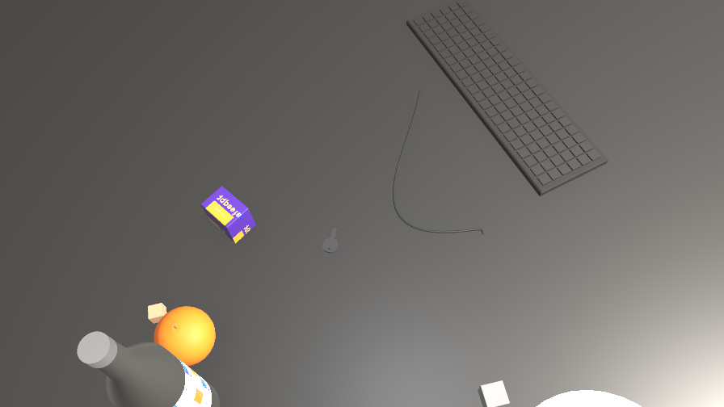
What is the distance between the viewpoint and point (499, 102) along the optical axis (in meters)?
1.02

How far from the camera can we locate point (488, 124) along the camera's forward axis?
99.7 cm

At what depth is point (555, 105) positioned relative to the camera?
1005 millimetres

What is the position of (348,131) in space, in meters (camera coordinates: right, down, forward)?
(-0.023, -0.125, 1.021)

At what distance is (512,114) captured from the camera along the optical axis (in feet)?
3.29

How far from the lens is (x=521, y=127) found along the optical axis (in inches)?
38.82

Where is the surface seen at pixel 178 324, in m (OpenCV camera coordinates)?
(-0.244, 0.161, 0.788)

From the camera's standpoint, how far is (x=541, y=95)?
1016mm

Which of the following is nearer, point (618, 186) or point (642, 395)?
point (642, 395)

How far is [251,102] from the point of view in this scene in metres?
1.06

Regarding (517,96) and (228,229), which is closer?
(228,229)

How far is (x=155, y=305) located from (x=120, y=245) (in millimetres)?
138

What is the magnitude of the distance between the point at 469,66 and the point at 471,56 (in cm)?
2.1

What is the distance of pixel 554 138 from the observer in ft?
3.19

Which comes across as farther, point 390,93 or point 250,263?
point 390,93

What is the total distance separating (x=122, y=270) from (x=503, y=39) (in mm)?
767

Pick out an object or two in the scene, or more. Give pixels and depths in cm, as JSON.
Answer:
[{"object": "block", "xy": [156, 312], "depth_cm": 85.6}, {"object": "box", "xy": [229, 214], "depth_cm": 88.8}, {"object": "key", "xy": [330, 242], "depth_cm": 91.5}, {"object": "bottle", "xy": [145, 375], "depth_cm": 60.7}]

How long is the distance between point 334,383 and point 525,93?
1.904ft
